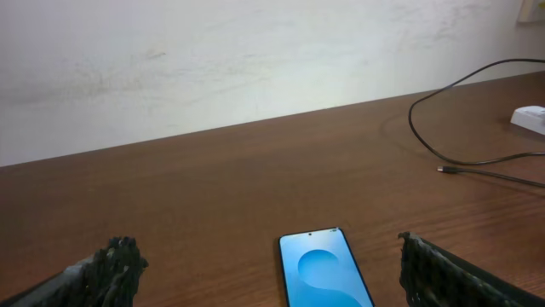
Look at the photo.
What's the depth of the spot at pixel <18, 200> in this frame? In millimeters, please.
436 mm
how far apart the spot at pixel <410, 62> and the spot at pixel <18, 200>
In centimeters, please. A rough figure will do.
82 cm
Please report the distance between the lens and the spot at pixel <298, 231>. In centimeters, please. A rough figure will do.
33 cm
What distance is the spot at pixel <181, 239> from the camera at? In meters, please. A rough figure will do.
0.34 m
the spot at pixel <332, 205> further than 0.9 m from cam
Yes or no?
No
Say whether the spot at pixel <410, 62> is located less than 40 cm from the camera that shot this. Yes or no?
No
